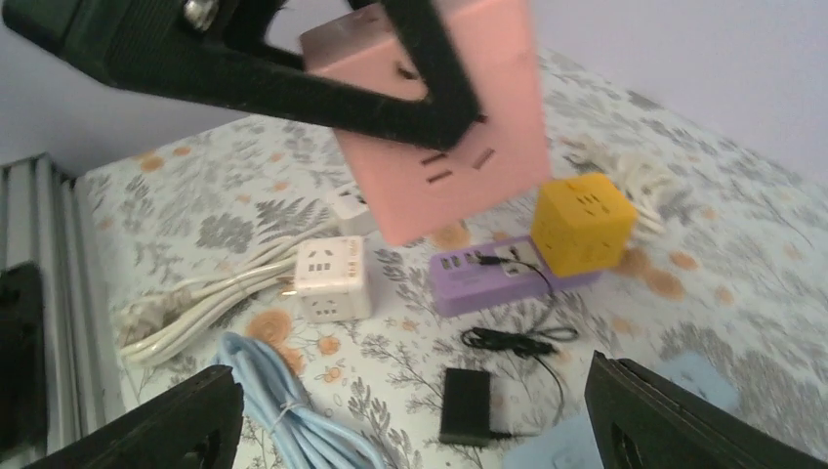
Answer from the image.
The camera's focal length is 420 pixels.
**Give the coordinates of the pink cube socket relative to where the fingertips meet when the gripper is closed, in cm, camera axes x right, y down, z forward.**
0.1, -4.9, 3.2

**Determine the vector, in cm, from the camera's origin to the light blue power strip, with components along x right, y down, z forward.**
9.7, 13.6, 27.2

